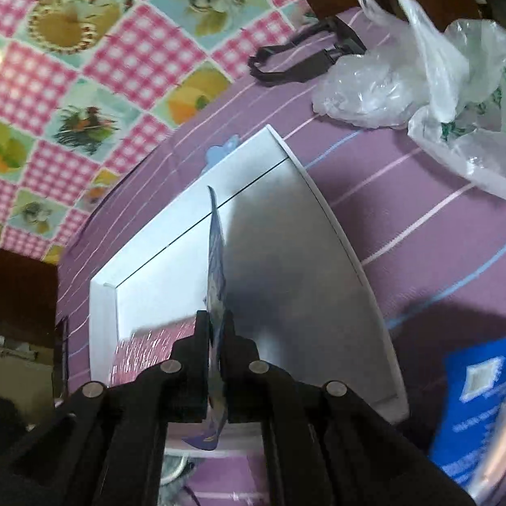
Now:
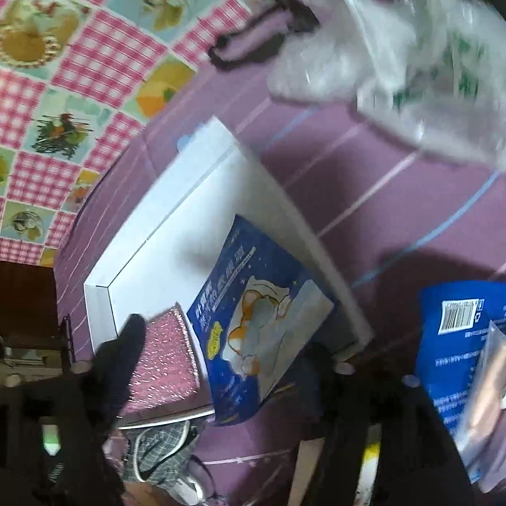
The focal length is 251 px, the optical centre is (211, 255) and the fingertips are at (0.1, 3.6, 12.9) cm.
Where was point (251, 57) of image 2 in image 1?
[293, 74]
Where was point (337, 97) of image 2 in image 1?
[384, 124]
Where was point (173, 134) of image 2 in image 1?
[203, 143]
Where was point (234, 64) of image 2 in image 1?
[274, 80]
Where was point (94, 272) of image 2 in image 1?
[102, 275]
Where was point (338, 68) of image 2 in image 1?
[390, 92]
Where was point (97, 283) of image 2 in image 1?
[105, 281]
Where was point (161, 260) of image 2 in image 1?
[177, 270]
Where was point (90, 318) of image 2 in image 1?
[91, 320]
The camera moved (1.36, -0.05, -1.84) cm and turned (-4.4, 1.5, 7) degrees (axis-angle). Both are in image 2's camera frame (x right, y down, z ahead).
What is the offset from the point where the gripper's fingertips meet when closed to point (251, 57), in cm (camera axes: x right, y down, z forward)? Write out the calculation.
Match in image 1: (293, 74)
Lens distortion: too large to triangulate
Depth ≈ 20.6 cm
Right of the camera ≈ 4.4 cm
Down from the camera ≈ -21.5 cm
From the fingertips = (right, down, depth) − fingertips = (4.4, -21.5, 20.6) − (0.1, 3.6, 12.9) = (4.3, -25.1, 7.7) cm
Between the fingers? no
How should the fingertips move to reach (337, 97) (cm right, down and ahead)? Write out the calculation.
Match in image 1: (384, 124)
Lens distortion: too large to triangulate
Depth ≈ 13.5 cm
Right of the camera ≈ 9.0 cm
Down from the camera ≈ -11.2 cm
From the fingertips = (right, down, depth) − fingertips = (9.0, -11.2, 13.5) − (0.1, 3.6, 12.9) = (8.9, -14.8, 0.6) cm
Between the fingers? no
